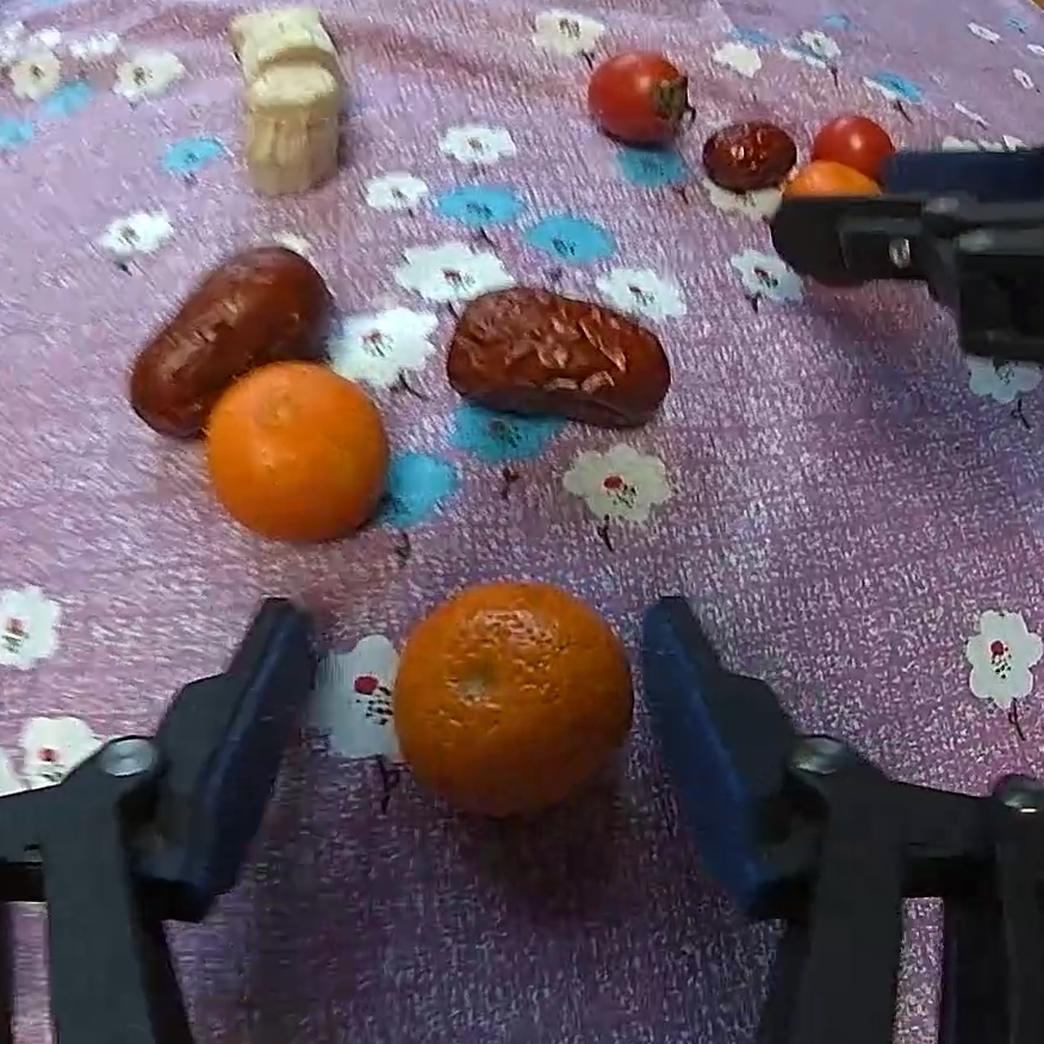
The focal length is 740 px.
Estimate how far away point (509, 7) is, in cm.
25.8
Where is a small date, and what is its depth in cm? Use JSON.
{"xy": [524, 348], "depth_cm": 14.0}
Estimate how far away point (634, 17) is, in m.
0.264
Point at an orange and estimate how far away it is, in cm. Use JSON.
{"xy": [511, 676], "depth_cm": 9.7}
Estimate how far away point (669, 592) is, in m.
0.134
